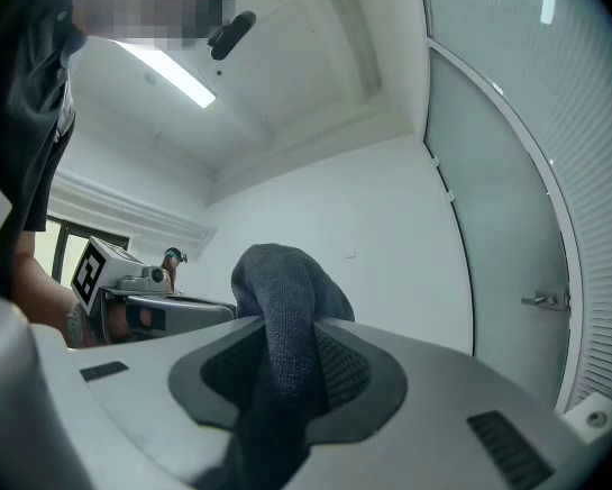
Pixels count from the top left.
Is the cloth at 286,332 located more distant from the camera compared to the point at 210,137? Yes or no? no
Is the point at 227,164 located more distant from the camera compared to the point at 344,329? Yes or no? yes
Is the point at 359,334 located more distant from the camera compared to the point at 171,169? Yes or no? no
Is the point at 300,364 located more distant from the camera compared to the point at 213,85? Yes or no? no
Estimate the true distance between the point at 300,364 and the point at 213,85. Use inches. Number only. 102.9
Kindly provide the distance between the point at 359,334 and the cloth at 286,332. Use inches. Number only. 1.6
